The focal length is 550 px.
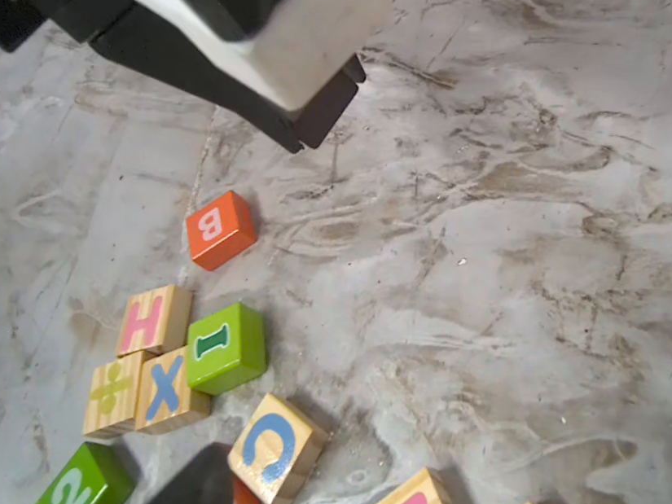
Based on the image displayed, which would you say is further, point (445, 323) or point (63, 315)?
point (63, 315)

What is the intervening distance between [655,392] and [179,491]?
168 mm

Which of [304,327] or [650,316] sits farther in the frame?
[304,327]

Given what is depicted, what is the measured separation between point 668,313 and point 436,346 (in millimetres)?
96

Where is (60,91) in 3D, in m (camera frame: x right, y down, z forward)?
(-0.219, -0.127, 0.499)

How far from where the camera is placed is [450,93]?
29.0 cm

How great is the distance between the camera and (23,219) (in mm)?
440

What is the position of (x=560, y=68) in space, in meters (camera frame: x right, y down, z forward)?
(0.116, -0.088, 0.260)

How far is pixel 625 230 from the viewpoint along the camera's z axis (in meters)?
0.214

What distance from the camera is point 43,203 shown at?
0.436 m

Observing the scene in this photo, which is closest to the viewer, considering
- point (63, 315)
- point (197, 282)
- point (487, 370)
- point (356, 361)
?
point (487, 370)

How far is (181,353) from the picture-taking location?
29.4cm

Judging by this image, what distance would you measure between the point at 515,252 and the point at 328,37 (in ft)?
0.547

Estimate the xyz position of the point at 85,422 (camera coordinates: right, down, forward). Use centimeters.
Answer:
(-11.2, 7.1, 30.6)

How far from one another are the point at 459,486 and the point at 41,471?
0.219 metres

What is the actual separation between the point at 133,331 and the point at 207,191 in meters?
0.085

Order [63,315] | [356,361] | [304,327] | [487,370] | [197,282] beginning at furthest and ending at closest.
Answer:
1. [63,315]
2. [197,282]
3. [304,327]
4. [356,361]
5. [487,370]

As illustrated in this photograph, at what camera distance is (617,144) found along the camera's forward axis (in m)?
0.229

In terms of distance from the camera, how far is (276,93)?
0.100 metres

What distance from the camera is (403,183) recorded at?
0.930 ft

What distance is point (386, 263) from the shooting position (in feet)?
0.886

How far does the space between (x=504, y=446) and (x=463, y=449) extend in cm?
1.7

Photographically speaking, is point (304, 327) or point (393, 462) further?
point (304, 327)
